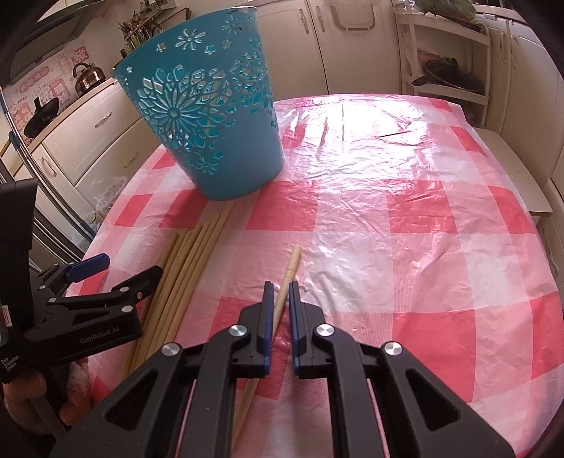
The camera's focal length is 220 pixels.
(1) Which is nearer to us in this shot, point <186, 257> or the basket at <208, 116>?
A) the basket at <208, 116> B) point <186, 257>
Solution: A) the basket at <208, 116>
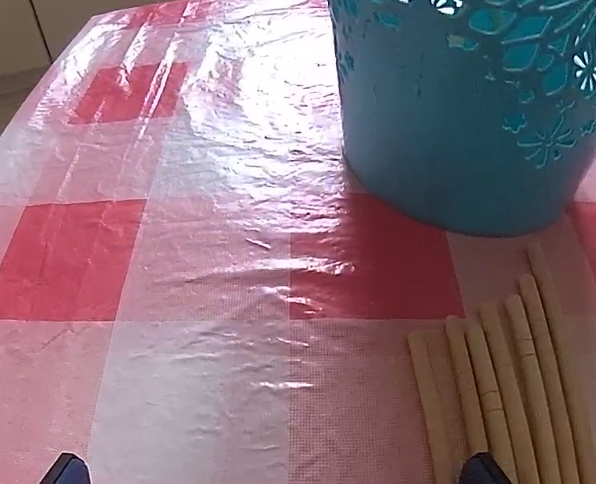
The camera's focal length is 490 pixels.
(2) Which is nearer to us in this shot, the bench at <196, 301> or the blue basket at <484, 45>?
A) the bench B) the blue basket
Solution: B) the blue basket
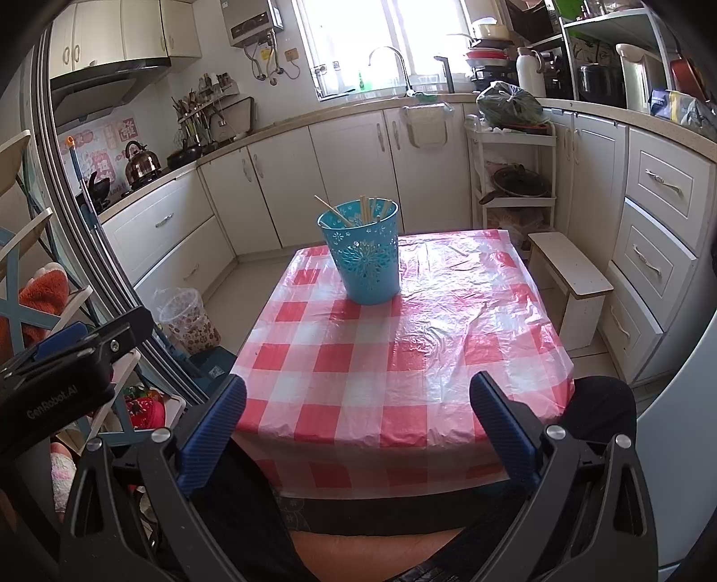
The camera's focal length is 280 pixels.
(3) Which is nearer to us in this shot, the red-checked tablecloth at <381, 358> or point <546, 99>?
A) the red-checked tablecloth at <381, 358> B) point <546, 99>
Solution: A) the red-checked tablecloth at <381, 358>
